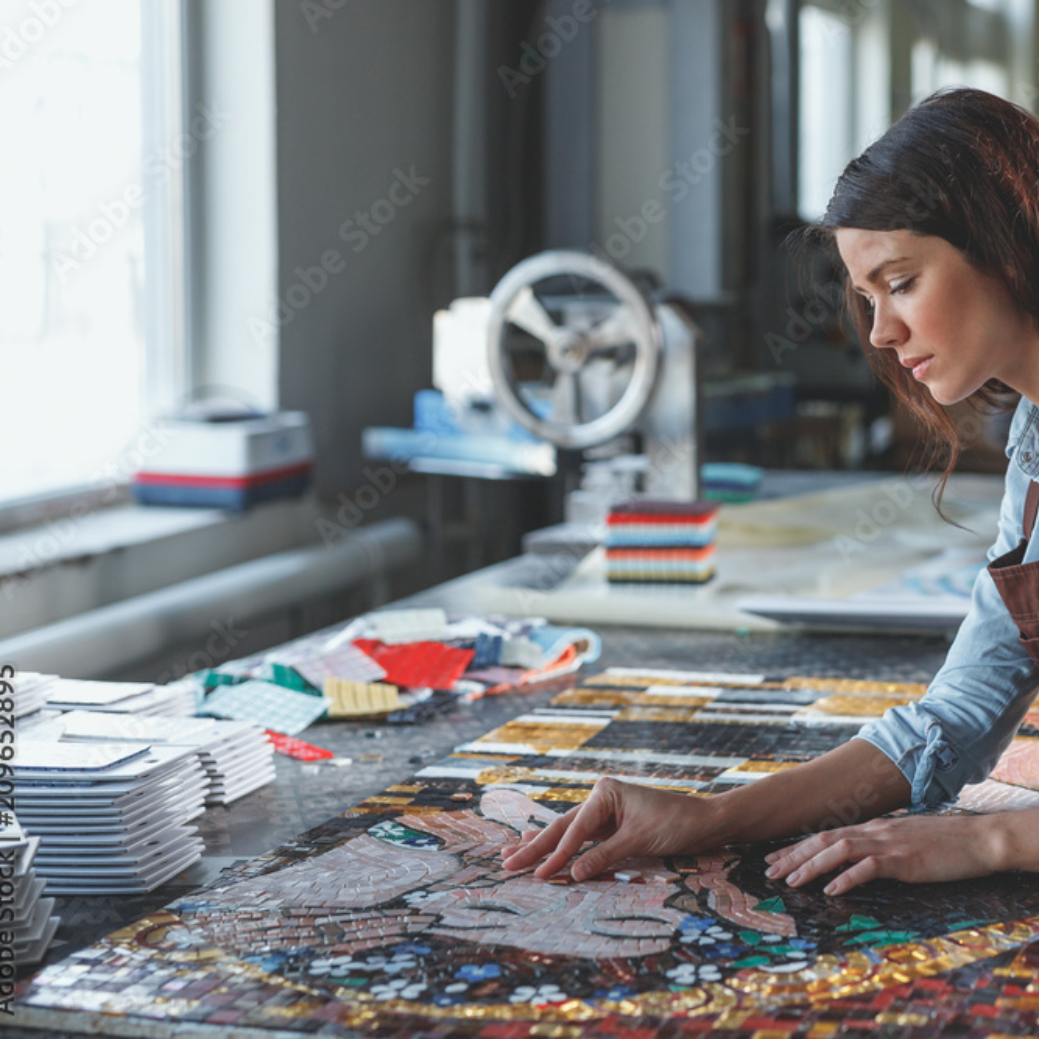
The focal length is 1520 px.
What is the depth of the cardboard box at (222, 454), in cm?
314.5
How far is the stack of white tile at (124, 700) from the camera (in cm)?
157.3
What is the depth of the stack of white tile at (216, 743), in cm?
144.8
